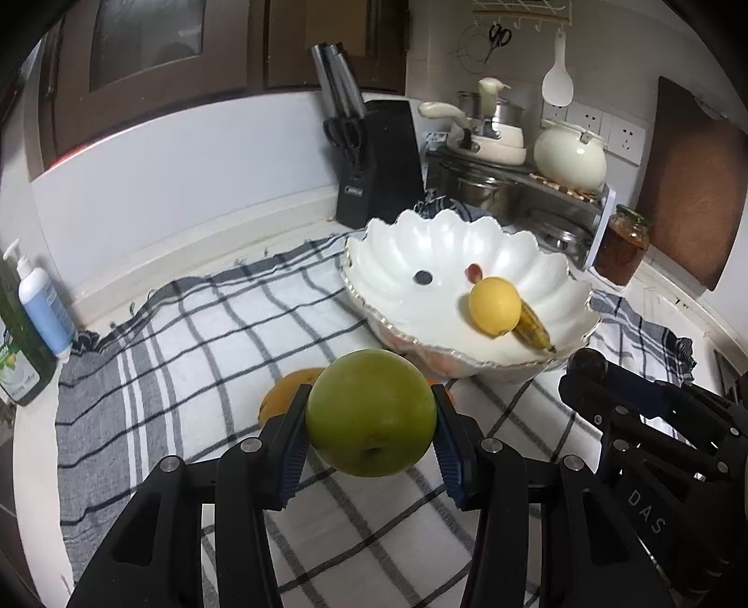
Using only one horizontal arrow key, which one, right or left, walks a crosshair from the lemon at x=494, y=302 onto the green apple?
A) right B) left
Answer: B
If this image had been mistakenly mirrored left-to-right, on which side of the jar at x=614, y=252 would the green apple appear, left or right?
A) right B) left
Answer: A
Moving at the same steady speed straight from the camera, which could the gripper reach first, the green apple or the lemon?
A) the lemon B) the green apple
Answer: B
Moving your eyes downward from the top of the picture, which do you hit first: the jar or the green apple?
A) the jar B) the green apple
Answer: A
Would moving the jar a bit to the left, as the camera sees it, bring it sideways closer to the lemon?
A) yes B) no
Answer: A
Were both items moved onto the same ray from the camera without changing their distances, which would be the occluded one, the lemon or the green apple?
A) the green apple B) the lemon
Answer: B
